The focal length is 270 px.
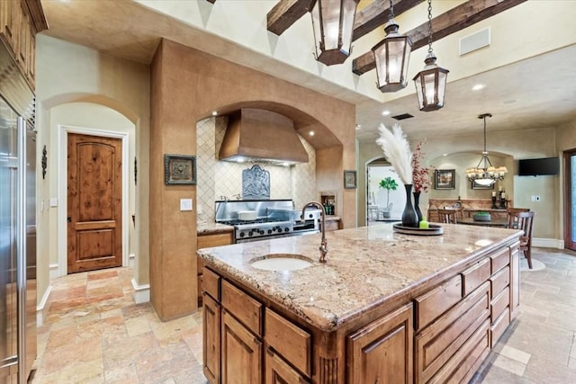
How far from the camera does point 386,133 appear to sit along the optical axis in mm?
2361

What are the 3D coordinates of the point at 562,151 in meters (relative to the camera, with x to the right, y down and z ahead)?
(6.34, -0.94, 6.16)

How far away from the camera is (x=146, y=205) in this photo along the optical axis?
128 inches

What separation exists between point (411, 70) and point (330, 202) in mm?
2517

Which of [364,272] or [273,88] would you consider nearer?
[364,272]

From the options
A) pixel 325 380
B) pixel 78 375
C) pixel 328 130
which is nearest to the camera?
pixel 325 380

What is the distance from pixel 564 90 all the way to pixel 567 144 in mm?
2819

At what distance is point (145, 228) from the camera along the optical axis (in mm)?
3297

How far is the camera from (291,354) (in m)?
1.05

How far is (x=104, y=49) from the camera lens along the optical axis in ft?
9.52

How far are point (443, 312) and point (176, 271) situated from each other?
245 centimetres

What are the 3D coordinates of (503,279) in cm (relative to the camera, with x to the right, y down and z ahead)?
(185, 75, 229)

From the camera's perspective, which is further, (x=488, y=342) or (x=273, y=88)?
(x=273, y=88)

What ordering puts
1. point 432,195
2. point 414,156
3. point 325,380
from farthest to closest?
point 432,195, point 414,156, point 325,380

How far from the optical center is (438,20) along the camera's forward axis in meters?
3.04

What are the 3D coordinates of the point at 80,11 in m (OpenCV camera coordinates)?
(-1.80, -1.57, 2.32)

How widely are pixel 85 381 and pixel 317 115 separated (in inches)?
154

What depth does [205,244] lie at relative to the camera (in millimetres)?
3098

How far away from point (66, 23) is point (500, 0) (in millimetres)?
4122

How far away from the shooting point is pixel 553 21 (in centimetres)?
287

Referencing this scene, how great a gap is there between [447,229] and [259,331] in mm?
2372

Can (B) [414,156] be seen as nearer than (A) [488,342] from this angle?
No

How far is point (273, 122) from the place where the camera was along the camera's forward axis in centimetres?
421
